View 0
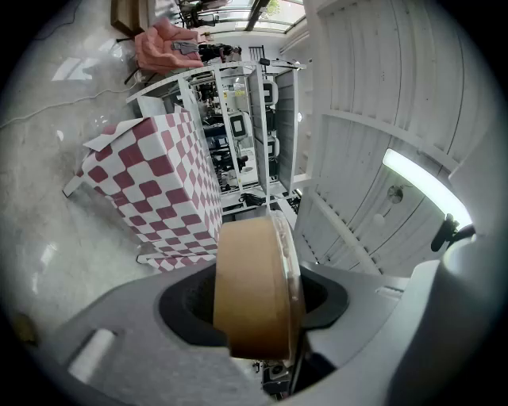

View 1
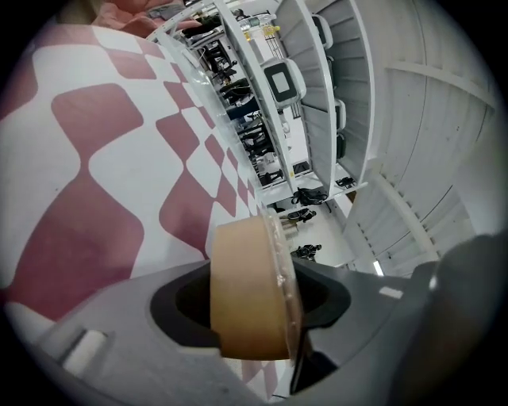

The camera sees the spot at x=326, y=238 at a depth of 497 cm.
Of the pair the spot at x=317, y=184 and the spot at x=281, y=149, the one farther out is the spot at x=317, y=184.
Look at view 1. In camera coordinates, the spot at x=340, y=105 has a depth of 79 cm.
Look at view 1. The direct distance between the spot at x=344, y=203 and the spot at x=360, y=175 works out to 422 cm.
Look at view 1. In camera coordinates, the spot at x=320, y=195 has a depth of 152 cm.
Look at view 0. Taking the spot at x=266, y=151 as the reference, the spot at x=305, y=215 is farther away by 274 cm.
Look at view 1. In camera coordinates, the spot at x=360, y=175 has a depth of 128 cm.
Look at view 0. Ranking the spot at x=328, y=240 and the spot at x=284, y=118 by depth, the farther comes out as the spot at x=328, y=240.
